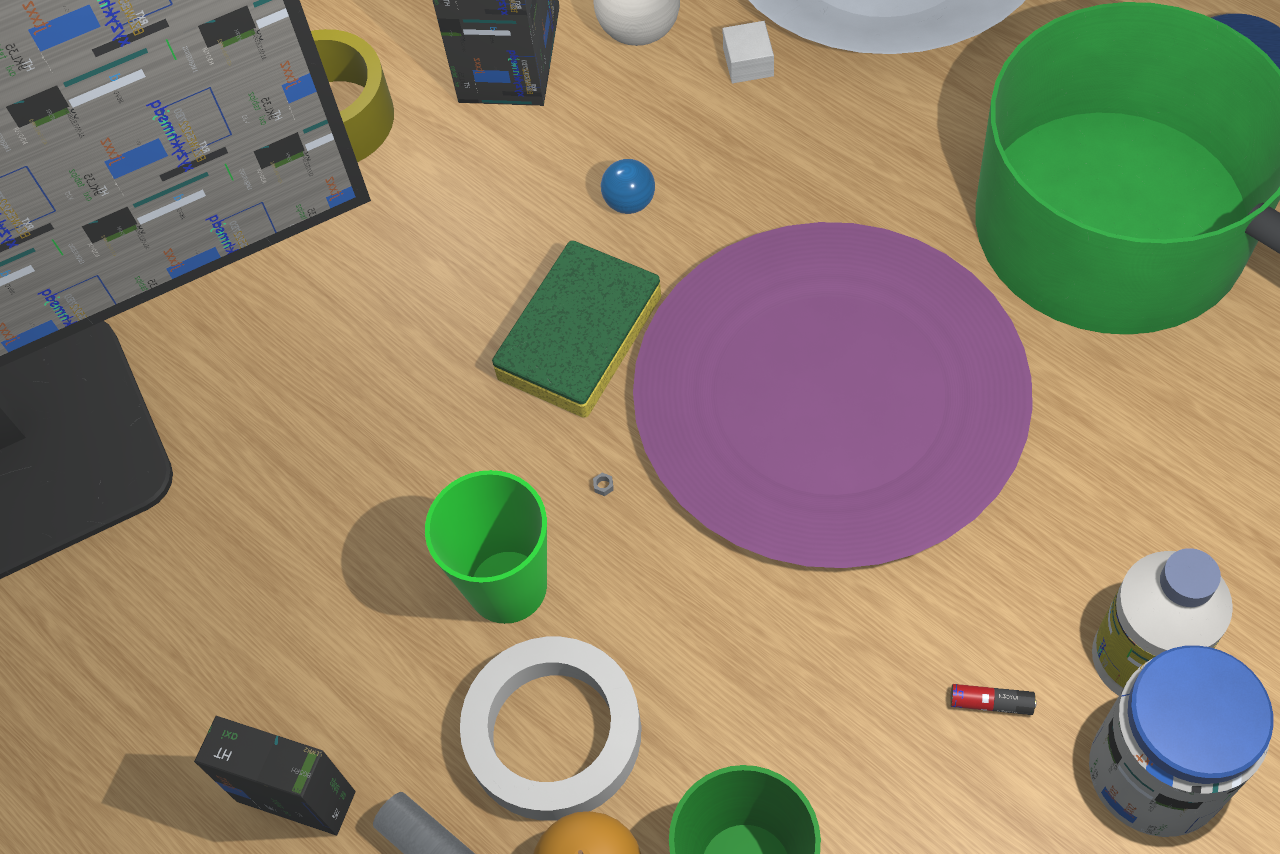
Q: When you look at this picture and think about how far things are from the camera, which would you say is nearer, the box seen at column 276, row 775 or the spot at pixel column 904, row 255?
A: box seen at column 276, row 775
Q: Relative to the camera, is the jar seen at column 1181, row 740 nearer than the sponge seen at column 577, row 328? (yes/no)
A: Yes.
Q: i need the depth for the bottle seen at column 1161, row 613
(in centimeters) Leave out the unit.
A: 91.4
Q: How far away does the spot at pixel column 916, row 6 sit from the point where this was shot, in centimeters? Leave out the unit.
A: 127.1
